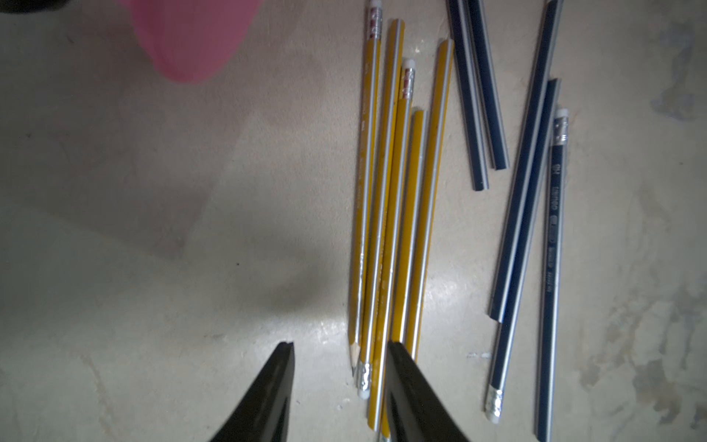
camera-to-pixel (88,242) distance:
11.8 cm
farther from lens, pixel (72,228) or pixel (598,78):
Pixel (598,78)
3D dist pixel (89,288) to pixel (598,78):
29.2 cm
pixel (571,181) ↔ pixel (72,228) distance:
26.5 cm
farther of pixel (572,275) and pixel (89,288):
Pixel (572,275)
range to pixel (552,90):
13.7 cm
depth of pixel (571,181):
14.5 cm
